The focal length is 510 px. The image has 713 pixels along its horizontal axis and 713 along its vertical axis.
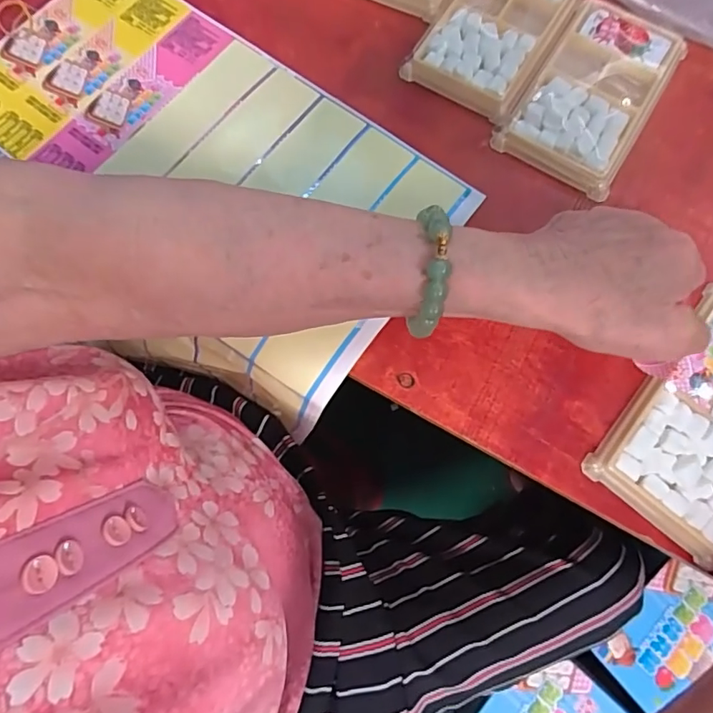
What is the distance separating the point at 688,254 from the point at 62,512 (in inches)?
11.59

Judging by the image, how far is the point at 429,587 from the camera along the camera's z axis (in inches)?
17.86

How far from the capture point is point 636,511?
0.870 feet

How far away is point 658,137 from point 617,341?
0.19 meters

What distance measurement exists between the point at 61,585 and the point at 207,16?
36.1 cm

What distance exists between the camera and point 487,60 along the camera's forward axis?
1.070 ft

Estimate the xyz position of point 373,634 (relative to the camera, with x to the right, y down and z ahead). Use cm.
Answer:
(1.6, 21.9, 42.4)

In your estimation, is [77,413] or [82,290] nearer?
[82,290]

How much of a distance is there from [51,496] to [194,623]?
8.3 centimetres

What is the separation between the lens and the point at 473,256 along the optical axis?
0.679 feet

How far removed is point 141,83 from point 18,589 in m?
0.31

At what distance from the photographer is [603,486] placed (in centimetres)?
27.0

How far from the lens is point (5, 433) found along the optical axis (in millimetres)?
216

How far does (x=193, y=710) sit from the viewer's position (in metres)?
0.22

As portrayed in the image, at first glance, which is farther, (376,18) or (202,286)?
(376,18)

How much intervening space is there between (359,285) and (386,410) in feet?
2.50

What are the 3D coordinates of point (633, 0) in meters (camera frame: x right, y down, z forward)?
(0.190, -0.244, 0.319)

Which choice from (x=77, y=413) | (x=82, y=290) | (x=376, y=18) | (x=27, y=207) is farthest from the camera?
(x=376, y=18)

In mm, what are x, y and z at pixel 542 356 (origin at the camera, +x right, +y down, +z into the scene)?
(109, -1, 289)

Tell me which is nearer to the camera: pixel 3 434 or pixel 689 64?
pixel 3 434

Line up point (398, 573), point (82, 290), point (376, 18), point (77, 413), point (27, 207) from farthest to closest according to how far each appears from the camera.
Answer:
point (398, 573) > point (376, 18) > point (77, 413) > point (82, 290) > point (27, 207)

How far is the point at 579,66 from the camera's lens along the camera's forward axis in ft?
1.04

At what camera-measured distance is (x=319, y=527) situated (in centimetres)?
39.2
